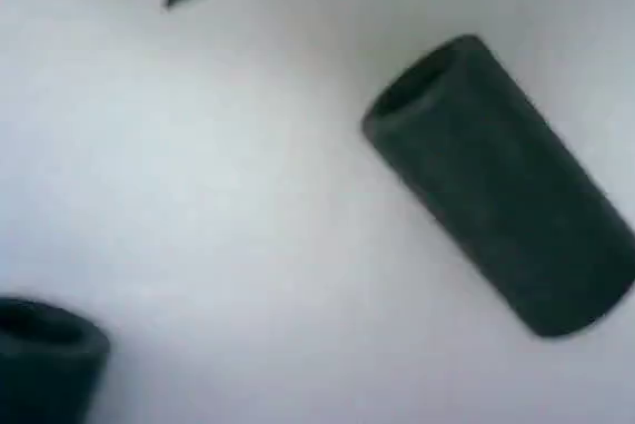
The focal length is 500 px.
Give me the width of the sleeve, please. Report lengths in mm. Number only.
19
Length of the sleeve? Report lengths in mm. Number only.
42
